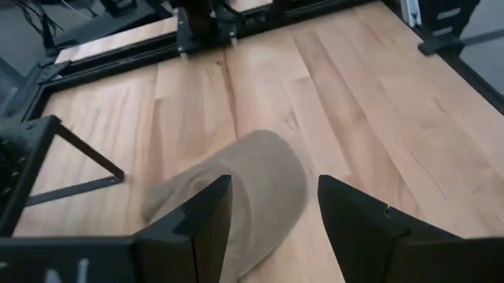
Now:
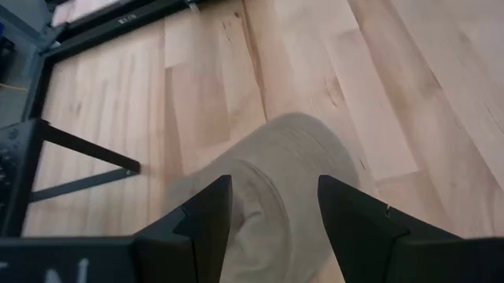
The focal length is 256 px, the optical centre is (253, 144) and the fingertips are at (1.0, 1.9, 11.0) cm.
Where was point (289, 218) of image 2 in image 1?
[251, 207]
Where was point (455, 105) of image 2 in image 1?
[376, 130]
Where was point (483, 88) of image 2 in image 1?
[394, 120]
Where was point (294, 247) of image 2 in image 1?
[253, 230]
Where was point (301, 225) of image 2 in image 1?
[260, 213]
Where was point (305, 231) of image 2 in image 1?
[264, 218]
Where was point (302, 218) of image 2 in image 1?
[263, 207]
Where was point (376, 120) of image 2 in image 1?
[321, 140]
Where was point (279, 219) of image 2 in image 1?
[243, 207]
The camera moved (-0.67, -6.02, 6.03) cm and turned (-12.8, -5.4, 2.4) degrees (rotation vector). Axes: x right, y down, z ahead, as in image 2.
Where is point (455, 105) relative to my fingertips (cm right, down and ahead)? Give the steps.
Same point in image 1: (376, 130)
Lens distortion: small
With the camera's turn undone = (376, 130) rotated by (12.8, 5.4, -2.4) degrees = (411, 62)
Disparity in x = 411 − 455 = -44 px
Pixels from centre = 411 − 253 = 158 px
Depth = (focal length × move right − pixels from centre × move ahead) ÷ disparity = (256 × (-0.67) − 158 × 6.03) ÷ (-44) = (-171.52 − 952.74) ÷ (-44) = -1124.26 ÷ (-44) = 25.6 cm
Right of the camera ≈ 20.5 cm
Down from the camera ≈ -3.9 cm
From the fingertips = (right, down, depth) − fingertips = (20.5, -3.9, 25.6) − (1.0, 1.9, 11.0) = (19.5, -5.8, 14.6) cm
If I closed now, would that point be between the fingertips? no
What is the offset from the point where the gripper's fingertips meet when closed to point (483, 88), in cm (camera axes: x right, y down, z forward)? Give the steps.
Same point in image 1: (394, 120)
Lens distortion: small
With the camera's turn undone = (394, 120) rotated by (12.8, 5.4, -2.4) degrees = (433, 49)
Disparity in x = 433 − 483 = -50 px
Pixels from centre = 433 − 253 = 180 px
Depth = (focal length × move right − pixels from centre × move ahead) ÷ disparity = (256 × (-0.67) − 180 × 6.03) ÷ (-50) = (-171.52 − 1085.4) ÷ (-50) = -1256.92 ÷ (-50) = 25.1 cm
Right of the camera ≈ 22.8 cm
Down from the camera ≈ -5.6 cm
From the fingertips = (right, down, depth) − fingertips = (22.8, -5.6, 25.1) − (1.0, 1.9, 11.0) = (21.8, -7.5, 14.1) cm
If I closed now, would that point be between the fingertips? no
